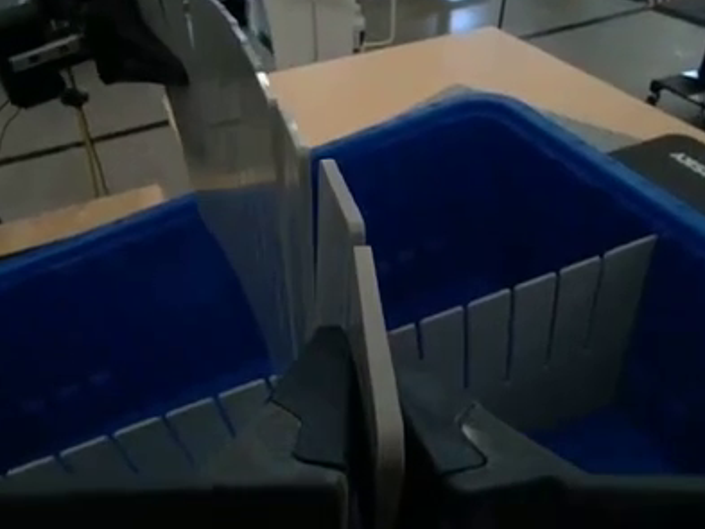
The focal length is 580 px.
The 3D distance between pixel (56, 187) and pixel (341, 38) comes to 1517 mm.
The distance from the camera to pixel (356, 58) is 1259 mm.
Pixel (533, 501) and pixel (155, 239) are 473 mm apart.
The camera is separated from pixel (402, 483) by 75 mm.
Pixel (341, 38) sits 2841 mm from the camera.
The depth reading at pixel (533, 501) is 44 mm.
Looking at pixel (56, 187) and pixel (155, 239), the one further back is pixel (56, 187).
